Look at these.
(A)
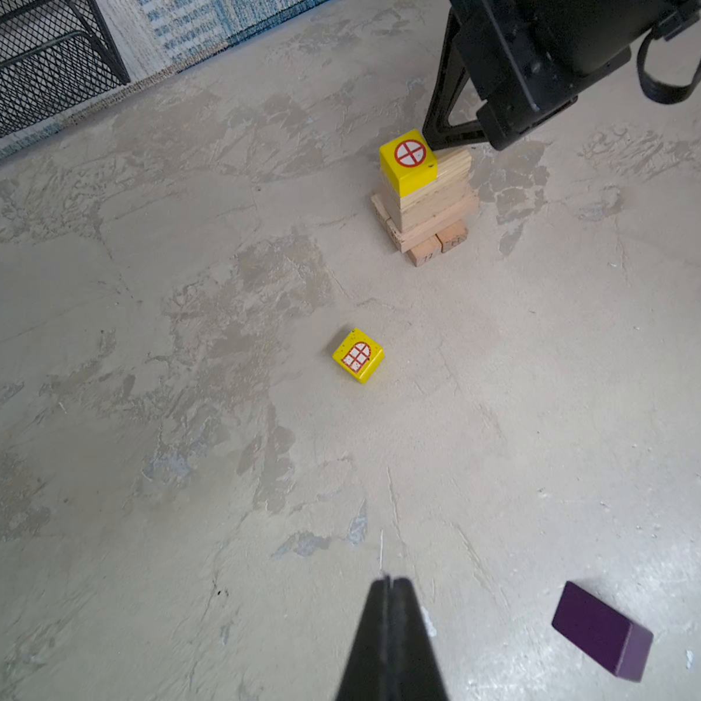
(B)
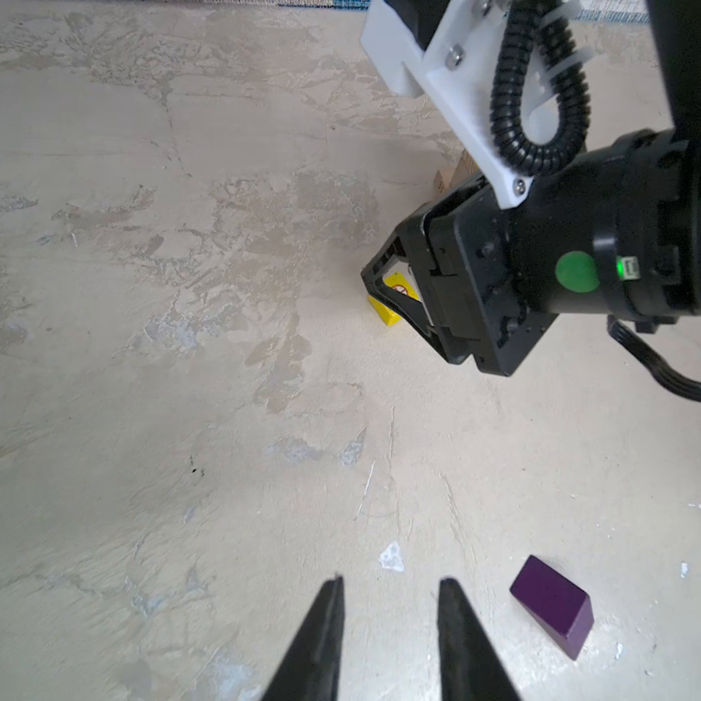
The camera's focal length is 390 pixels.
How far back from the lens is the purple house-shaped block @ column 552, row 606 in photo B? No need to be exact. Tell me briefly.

25 cm.

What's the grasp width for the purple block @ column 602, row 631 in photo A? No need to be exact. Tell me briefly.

3 cm

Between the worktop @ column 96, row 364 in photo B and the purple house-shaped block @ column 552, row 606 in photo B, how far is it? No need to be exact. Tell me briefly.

About 34 cm, straight-line.

